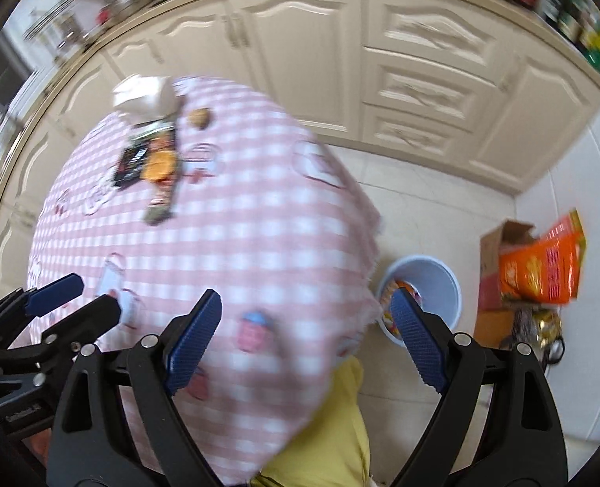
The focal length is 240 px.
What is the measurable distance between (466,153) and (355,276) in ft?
2.899

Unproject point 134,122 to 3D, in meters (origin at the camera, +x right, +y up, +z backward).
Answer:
(-0.231, 0.161, -0.248)

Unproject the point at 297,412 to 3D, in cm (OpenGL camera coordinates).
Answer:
(-0.3, -11.7, -13.7)

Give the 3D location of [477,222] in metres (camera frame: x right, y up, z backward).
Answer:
(0.754, 0.075, -0.832)

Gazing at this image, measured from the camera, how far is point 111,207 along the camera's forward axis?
0.716 feet

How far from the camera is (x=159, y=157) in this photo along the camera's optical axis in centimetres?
20.1

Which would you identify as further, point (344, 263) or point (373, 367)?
point (373, 367)

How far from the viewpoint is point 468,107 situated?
536 mm

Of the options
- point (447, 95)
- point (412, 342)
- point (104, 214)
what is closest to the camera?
point (412, 342)

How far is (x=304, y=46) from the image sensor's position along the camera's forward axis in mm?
556

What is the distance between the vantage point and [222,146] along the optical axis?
211 mm

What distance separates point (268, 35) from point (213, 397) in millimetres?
844

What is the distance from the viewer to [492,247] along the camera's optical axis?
0.673 m

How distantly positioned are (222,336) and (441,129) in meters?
0.889

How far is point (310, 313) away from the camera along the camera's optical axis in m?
0.156

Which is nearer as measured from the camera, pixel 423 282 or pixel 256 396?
pixel 256 396

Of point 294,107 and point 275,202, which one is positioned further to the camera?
point 294,107

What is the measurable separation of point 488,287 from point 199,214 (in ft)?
3.019

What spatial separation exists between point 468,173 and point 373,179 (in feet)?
1.459

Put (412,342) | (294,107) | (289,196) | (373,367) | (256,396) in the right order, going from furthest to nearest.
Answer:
(294,107), (373,367), (289,196), (256,396), (412,342)

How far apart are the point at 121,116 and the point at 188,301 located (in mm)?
270

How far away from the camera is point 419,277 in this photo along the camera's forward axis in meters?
0.699

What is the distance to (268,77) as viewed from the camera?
0.722 meters
